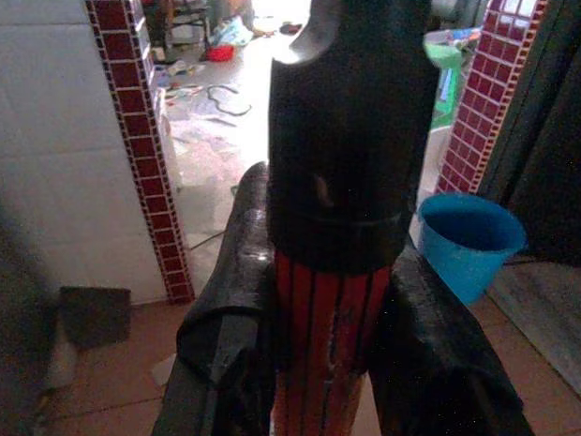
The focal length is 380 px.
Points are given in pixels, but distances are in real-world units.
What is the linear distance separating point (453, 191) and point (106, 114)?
100.6cm

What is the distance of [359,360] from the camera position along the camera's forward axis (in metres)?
0.072

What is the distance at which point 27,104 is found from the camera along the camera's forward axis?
0.712 meters

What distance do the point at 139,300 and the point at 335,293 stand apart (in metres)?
1.095

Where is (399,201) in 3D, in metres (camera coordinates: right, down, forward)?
(0.016, -0.002, 0.055)

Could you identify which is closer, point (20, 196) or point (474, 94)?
point (20, 196)

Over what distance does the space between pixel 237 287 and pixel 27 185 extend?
92.2 centimetres

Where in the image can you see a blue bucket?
[472, 237]

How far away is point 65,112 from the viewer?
731 millimetres

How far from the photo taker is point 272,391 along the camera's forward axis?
62mm

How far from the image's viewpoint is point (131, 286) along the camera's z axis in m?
1.015

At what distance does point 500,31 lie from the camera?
969 millimetres

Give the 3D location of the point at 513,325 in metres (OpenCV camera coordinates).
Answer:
(0.601, 0.291, 1.029)

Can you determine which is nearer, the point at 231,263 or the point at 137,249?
the point at 231,263

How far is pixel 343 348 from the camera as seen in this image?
0.221 ft

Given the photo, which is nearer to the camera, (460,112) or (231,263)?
(231,263)

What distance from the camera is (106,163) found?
0.807m

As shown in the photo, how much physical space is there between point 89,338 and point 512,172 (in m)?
1.234
